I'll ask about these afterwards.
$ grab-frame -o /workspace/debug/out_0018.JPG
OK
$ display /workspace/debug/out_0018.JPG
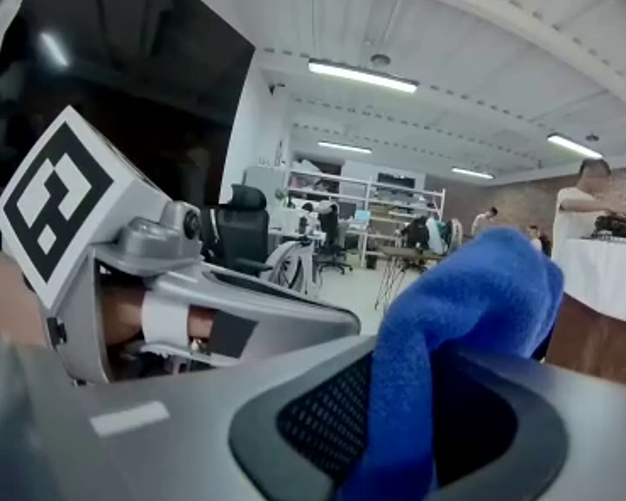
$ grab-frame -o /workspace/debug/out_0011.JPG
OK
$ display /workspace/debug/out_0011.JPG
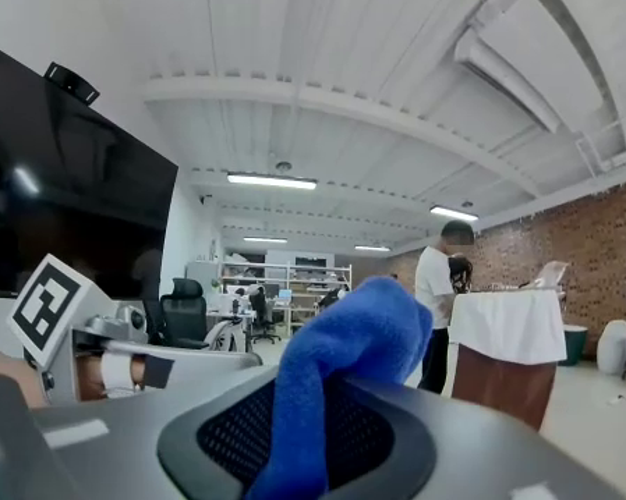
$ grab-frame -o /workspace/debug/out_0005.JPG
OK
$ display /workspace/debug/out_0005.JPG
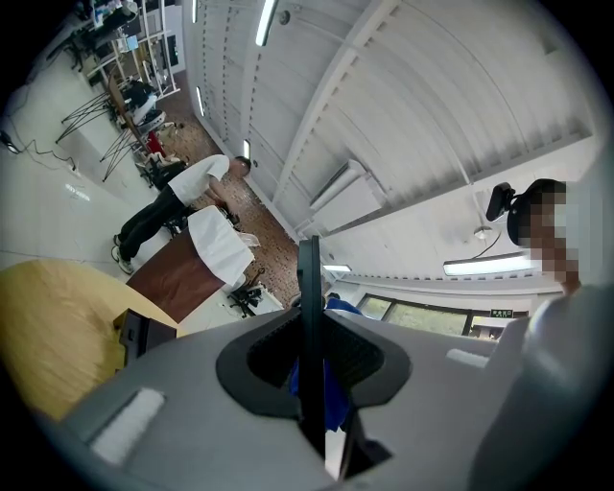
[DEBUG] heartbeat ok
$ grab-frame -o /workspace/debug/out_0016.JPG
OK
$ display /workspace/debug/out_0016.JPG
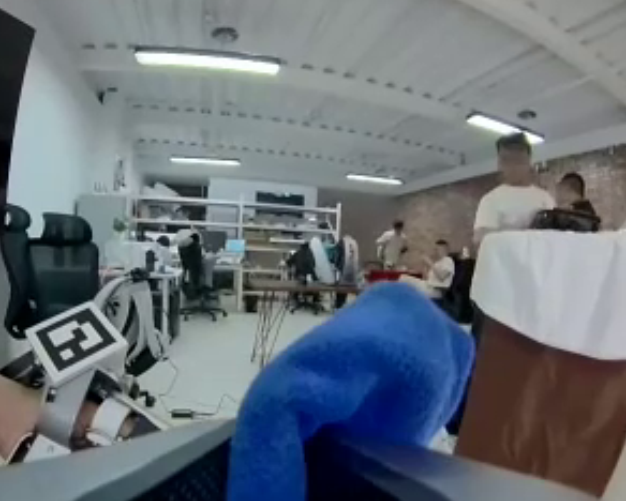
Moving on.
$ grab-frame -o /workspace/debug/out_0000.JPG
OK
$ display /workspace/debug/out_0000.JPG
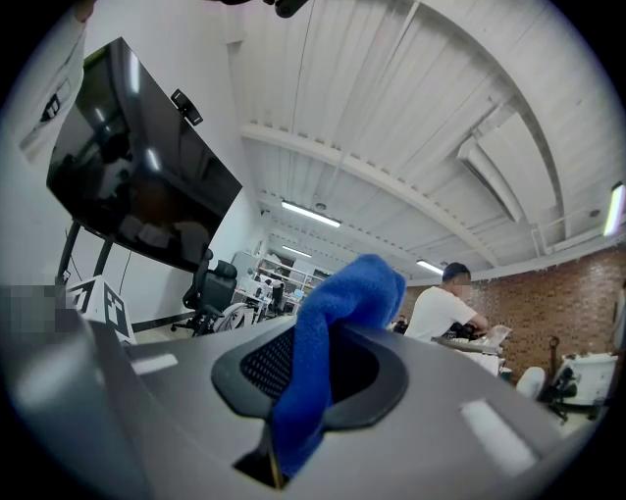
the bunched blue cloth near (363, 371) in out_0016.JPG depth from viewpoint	0.09 meters.
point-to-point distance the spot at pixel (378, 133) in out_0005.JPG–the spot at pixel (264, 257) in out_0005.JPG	3.94 meters.
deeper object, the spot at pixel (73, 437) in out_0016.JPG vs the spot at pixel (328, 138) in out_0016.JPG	The spot at pixel (328, 138) in out_0016.JPG.
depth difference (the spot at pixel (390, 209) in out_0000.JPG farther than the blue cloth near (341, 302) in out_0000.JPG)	2.35 meters.
